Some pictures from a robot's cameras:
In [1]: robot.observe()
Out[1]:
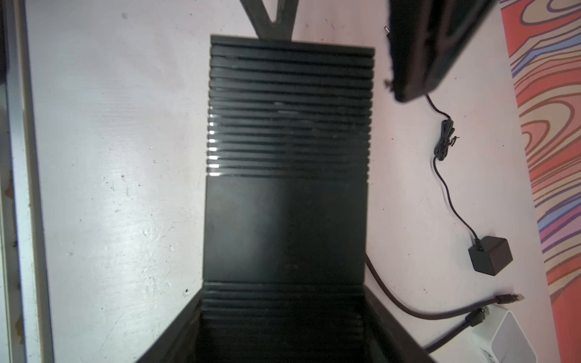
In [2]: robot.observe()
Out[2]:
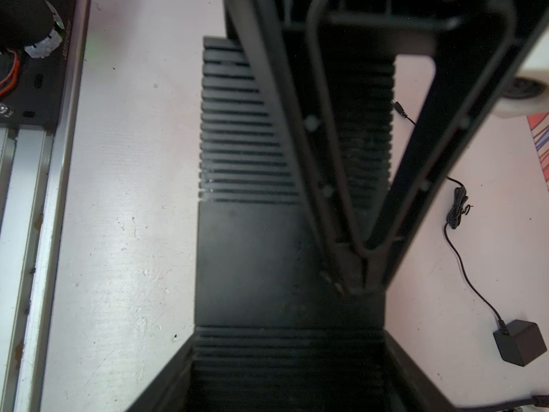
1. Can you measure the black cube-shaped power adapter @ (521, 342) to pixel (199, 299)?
Around 42.0 centimeters.
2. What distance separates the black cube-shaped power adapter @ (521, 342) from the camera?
Around 29.0 centimeters.
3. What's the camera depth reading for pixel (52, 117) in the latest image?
Around 25.2 centimeters.
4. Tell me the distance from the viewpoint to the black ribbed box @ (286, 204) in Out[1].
Around 7.9 centimeters.
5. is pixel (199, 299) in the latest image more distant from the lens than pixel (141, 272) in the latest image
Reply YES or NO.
NO.
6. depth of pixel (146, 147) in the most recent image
Around 27.0 centimeters.
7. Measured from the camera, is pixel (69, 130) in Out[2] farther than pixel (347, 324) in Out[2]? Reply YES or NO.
YES.
